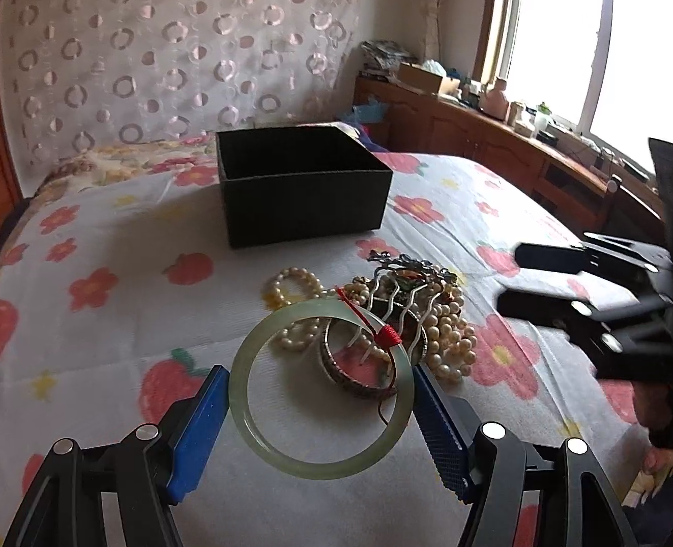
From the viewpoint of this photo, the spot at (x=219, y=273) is 204 millimetres away.
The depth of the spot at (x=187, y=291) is 187 millimetres.
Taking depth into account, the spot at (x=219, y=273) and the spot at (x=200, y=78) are 1928 millimetres apart.
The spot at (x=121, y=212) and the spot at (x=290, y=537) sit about 297 millimetres from each other.
